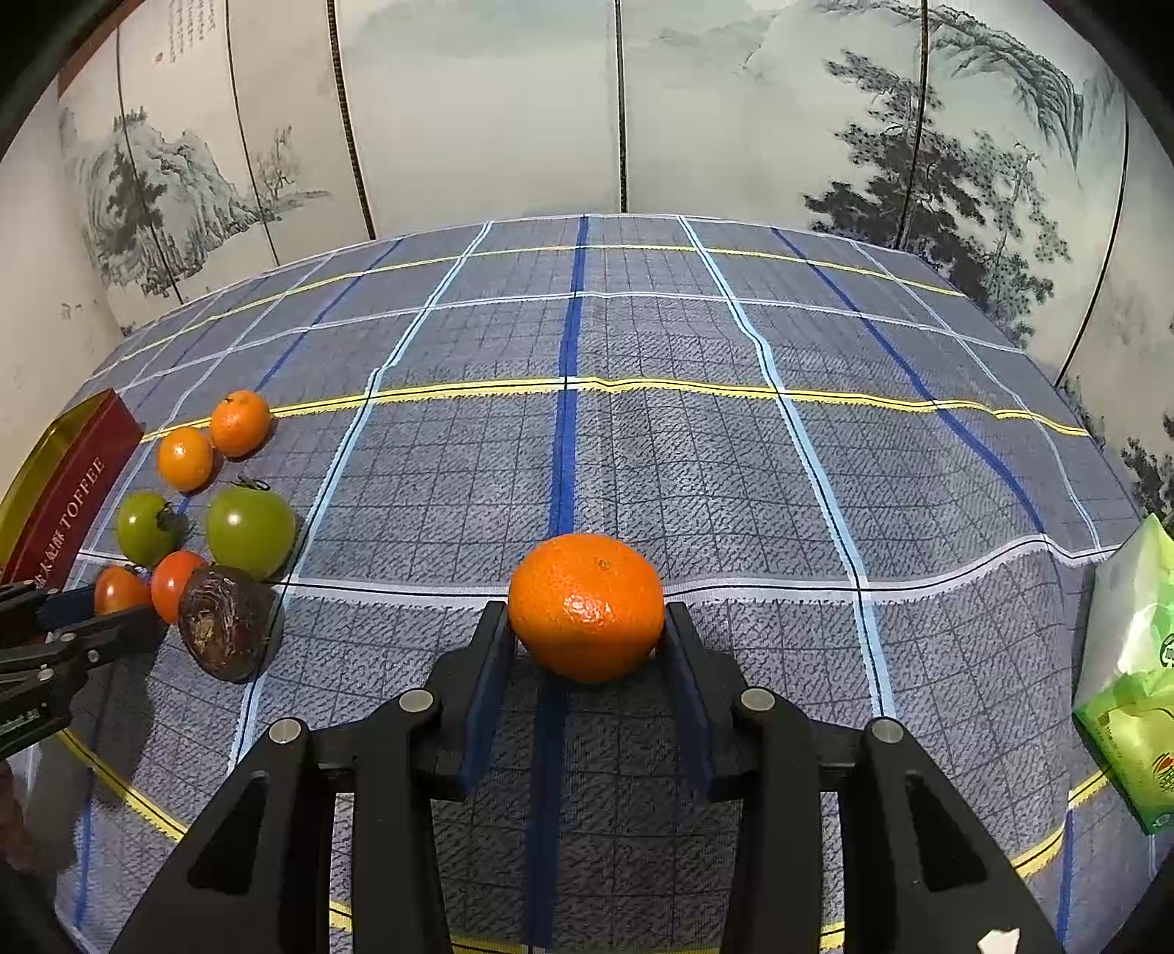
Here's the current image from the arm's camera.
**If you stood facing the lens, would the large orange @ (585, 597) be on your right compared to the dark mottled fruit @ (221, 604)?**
No

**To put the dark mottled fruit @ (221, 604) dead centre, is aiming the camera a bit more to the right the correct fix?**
No

